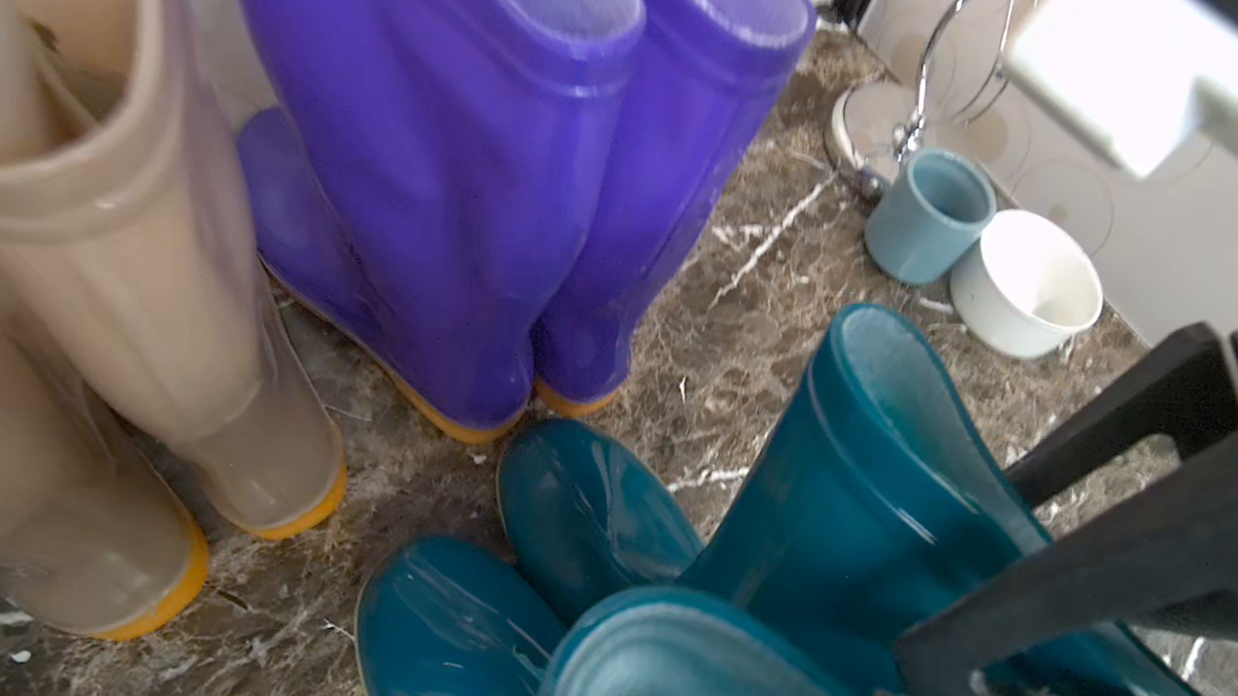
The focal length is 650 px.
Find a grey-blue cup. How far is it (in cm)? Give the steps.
Pixel: (916, 234)
Endpoints: (887, 190), (970, 245)
Span in pixels = √((970 − 887)² + (245 − 190)²) = 100 px
Real span ≈ 7.3 cm
Distance from the camera = focal length × real span ÷ span in pixels = 650 × 7.3 ÷ 100 = 47.5 cm
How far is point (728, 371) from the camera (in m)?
0.46
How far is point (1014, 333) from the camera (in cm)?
50.7
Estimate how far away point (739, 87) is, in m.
0.19
